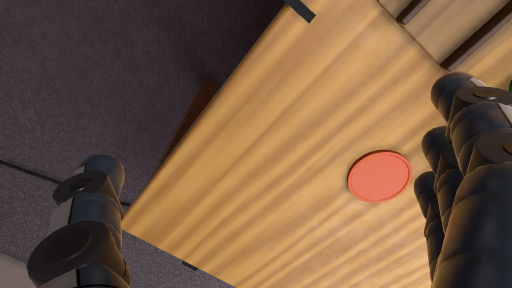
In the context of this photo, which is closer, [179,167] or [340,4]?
[340,4]

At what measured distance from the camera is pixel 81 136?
1386 mm

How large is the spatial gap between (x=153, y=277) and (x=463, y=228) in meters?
2.099

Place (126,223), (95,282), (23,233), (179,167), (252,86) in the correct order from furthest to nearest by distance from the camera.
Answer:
(23,233) → (126,223) → (179,167) → (252,86) → (95,282)

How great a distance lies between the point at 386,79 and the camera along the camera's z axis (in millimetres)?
468

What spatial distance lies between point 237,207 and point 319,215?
0.165 m

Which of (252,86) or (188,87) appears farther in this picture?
(188,87)

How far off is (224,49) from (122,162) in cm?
74.0

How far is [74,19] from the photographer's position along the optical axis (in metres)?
1.136

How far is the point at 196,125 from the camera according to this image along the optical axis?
1.695 ft

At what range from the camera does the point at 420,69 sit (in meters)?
0.459

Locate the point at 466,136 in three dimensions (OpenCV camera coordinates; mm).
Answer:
(57, -2, 82)

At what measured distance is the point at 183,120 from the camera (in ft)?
2.894

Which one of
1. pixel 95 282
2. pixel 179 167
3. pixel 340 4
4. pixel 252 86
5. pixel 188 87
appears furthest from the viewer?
pixel 188 87

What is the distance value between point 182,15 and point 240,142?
2.601 ft

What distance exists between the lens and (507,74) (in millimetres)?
460

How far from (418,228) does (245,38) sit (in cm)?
86.7

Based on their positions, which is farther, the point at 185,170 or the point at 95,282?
the point at 185,170

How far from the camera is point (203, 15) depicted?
1118 millimetres

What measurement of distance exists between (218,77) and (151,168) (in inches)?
22.53

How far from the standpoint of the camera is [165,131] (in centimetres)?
136.3

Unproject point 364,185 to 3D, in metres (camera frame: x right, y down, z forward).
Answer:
(0.200, 0.076, 0.560)

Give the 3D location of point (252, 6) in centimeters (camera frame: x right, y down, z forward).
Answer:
(-1.3, -49.7, 109.9)
